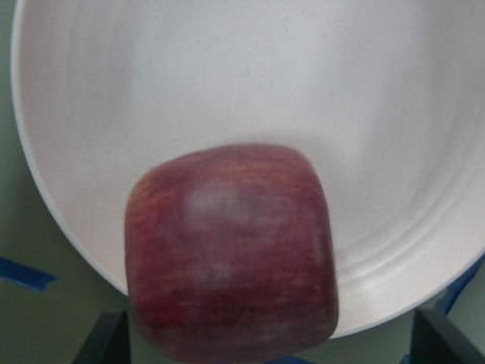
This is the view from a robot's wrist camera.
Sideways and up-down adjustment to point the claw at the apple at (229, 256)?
1.2 cm left and 2.9 cm up

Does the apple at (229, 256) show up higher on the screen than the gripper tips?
yes

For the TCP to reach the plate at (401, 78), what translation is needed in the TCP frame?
5.5 cm right, 8.3 cm up and 4.9 cm forward

